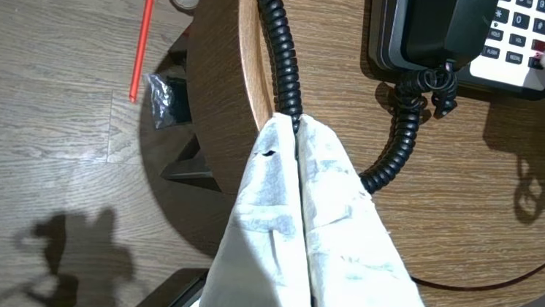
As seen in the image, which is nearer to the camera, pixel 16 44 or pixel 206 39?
pixel 206 39

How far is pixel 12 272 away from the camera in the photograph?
789 mm

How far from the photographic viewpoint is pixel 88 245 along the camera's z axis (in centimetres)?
83.9

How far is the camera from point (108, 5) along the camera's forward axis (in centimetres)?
87.4

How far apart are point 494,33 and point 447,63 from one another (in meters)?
0.066

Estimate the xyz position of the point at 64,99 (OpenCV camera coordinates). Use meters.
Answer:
(-0.373, -0.097, 0.833)

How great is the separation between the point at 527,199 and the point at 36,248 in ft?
2.465

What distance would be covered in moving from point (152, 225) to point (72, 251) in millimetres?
147

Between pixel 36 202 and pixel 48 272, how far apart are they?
0.126 metres

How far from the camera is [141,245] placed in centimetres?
87.7

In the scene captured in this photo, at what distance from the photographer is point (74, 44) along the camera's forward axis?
845 millimetres

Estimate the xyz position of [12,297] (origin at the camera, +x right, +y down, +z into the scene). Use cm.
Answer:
(-44.7, 24.8, 78.9)

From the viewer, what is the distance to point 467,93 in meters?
0.390

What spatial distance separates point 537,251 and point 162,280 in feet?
2.183

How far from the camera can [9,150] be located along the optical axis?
2.589 ft

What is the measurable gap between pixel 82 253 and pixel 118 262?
67 mm

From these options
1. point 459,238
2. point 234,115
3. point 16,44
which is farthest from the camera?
point 16,44

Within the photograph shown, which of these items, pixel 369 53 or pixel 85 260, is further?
pixel 85 260

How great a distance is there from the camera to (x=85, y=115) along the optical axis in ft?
2.774

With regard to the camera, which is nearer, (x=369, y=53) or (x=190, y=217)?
(x=369, y=53)

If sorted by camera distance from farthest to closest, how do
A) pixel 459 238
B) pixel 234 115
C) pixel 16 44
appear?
pixel 16 44 > pixel 459 238 > pixel 234 115

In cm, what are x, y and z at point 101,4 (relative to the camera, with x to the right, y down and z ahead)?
(-31.8, -27.9, 87.0)

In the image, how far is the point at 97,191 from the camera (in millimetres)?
847
